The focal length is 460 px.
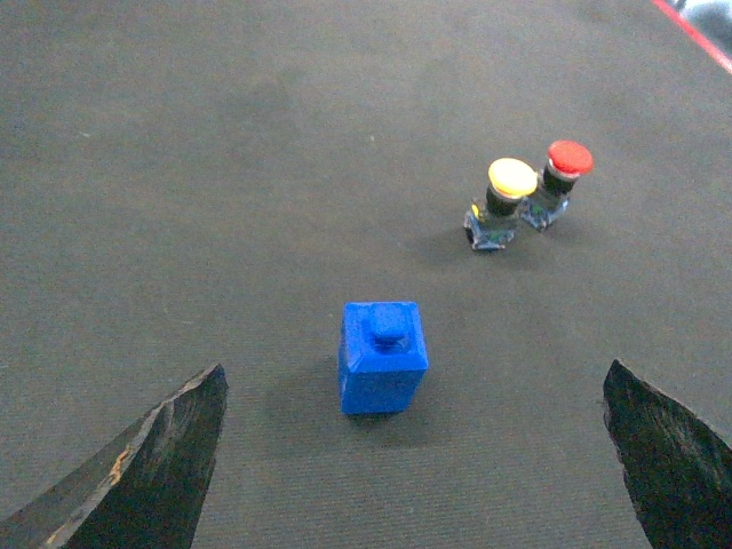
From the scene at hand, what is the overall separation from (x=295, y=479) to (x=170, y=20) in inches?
24.66

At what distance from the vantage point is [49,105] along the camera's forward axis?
0.474 m

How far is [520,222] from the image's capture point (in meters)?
0.454

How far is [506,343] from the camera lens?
0.363m

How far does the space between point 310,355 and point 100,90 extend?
0.403m

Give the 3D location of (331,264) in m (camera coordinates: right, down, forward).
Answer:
(-0.039, -0.017, 0.390)

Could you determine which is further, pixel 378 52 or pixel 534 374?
pixel 378 52

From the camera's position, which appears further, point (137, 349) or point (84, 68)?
point (84, 68)

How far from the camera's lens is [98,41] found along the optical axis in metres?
0.562

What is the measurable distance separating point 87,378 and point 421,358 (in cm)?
22.1

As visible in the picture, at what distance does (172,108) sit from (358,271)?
0.297 meters

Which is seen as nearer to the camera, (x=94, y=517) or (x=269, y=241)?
(x=94, y=517)

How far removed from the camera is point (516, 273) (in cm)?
41.1

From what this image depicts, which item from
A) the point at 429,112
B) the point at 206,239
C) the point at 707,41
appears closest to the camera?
the point at 206,239

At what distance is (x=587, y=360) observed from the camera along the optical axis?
0.365 metres

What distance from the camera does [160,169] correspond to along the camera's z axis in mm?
437

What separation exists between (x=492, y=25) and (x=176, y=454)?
0.845m

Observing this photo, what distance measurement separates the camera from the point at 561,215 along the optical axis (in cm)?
46.9

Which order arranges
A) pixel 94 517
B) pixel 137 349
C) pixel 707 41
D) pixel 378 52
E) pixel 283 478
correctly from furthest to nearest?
1. pixel 707 41
2. pixel 378 52
3. pixel 137 349
4. pixel 283 478
5. pixel 94 517

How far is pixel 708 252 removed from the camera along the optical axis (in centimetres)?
46.9

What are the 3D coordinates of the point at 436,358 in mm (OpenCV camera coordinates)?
(44, 55, 346)

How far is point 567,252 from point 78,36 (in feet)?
2.044

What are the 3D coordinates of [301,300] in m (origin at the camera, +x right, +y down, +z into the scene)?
(-0.060, 0.012, 0.364)
